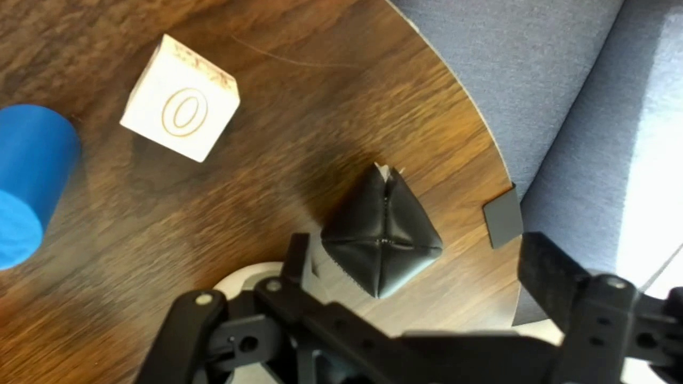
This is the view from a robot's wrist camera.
How far is the spot at pixel [558, 142] located from the spot at pixel [580, 306]? [cm] Format: JSON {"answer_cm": 128.4}
Determine whether the spot at pixel [647, 48] is located at a distance greater than 200 centimetres from the camera. Format: JSON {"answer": false}
The spot at pixel [633, 107] is it farther from camera than the spot at pixel [248, 205]? Format: JSON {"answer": true}
How far away from the viewer does the spot at pixel [588, 49] sit? [cm] Format: JSON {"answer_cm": 107.8}
Depth-wise, which is further back, the spot at pixel [494, 113] or the spot at pixel [580, 306]? Format: JSON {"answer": "spot at pixel [494, 113]"}
Give the depth of the spot at pixel [558, 142] relative to the camera. [cm] Format: JSON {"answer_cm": 121.3}
how far between the spot at pixel [647, 48] and the spot at pixel [588, 49]
[cm] Format: JSON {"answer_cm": 13.1}
